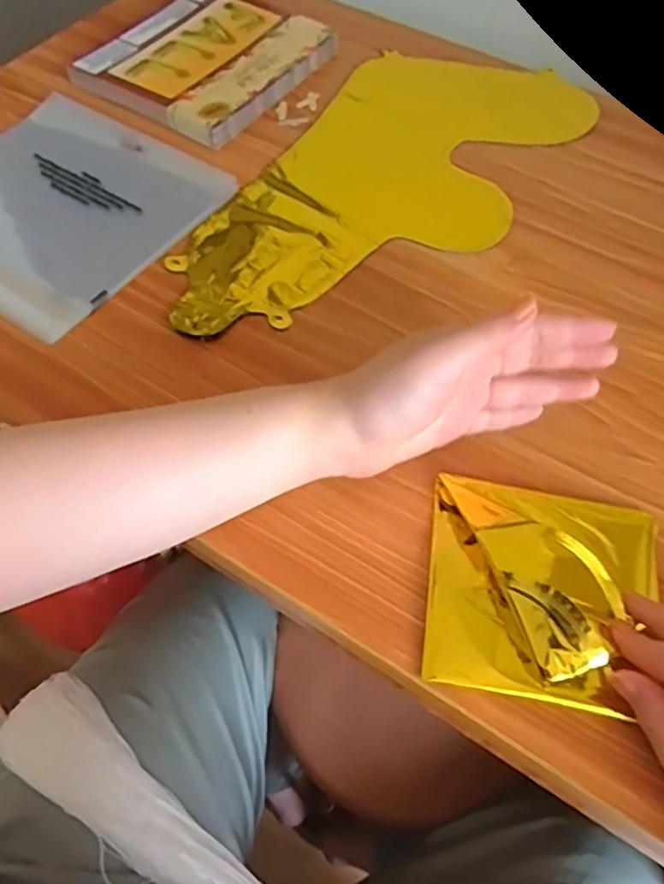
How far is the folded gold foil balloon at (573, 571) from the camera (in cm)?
33.3
